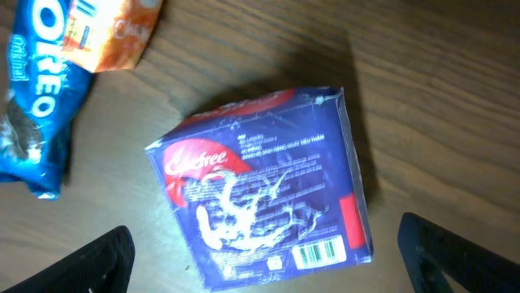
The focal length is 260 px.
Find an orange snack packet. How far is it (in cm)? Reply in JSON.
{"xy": [110, 24], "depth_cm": 15.0}
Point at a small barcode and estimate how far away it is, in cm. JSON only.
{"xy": [320, 253], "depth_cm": 17.0}
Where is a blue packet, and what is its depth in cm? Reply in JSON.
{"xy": [49, 82], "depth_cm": 18.8}
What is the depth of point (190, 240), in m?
0.17
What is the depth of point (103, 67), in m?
0.17
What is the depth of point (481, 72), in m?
0.18
